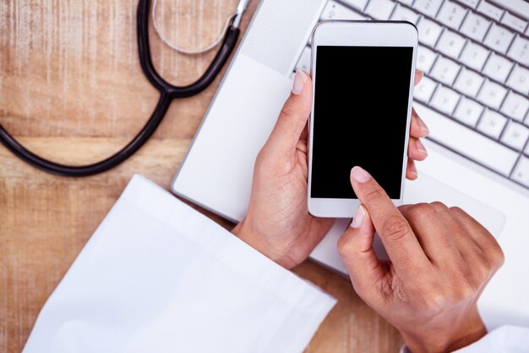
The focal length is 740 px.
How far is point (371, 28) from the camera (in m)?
0.509
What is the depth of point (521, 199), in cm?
54.7
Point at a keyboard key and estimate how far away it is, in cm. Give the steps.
Pixel: (467, 141)
Endpoints: (413, 105), (513, 167)
Size in pixels = √((513 − 413)² + (167 − 105)²) = 118 px
Real size ≈ 8.6 cm
Distance = focal length × real size / size in pixels = 740 × 8.6 / 118 = 53.9 cm
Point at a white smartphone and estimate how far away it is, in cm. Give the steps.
Pixel: (358, 109)
Endpoints: (343, 216), (372, 21)
Size in pixels = √((372 − 343)² + (216 − 21)²) = 197 px
Real size ≈ 13.9 cm
Distance = focal length × real size / size in pixels = 740 × 13.9 / 197 = 52.2 cm
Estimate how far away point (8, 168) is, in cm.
57.5
